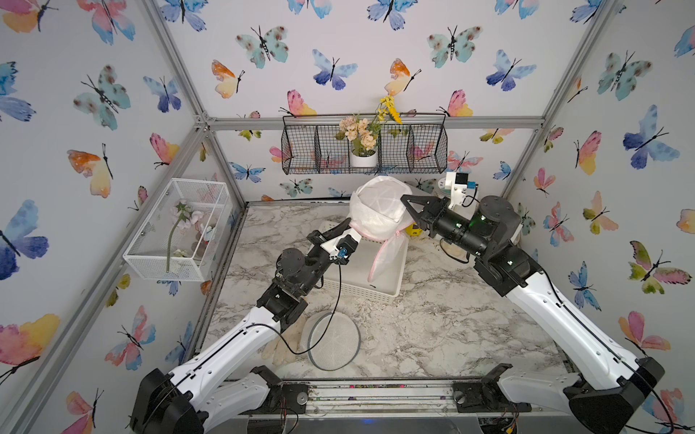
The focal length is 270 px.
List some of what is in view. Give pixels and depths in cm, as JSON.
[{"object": "pink artificial rose", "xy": [183, 217], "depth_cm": 75.7}, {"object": "white pot with flowers", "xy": [360, 134], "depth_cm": 82.5}]
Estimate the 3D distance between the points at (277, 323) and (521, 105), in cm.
103.0
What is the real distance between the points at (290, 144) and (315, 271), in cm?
58.5
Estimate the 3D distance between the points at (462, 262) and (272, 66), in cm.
79.4
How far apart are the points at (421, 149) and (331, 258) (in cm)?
63.1
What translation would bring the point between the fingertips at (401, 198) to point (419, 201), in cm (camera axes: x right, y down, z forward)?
3.6, 1.0, -1.5
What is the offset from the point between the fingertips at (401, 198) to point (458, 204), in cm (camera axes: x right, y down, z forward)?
11.4, 1.8, -3.3
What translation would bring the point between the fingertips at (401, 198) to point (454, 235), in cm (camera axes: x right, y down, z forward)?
9.3, 8.2, -7.2
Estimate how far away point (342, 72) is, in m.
0.860
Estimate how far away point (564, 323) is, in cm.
43.0
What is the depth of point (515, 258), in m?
0.492
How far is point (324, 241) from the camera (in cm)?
60.3
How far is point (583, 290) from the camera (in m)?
0.816
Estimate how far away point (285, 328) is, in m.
0.555
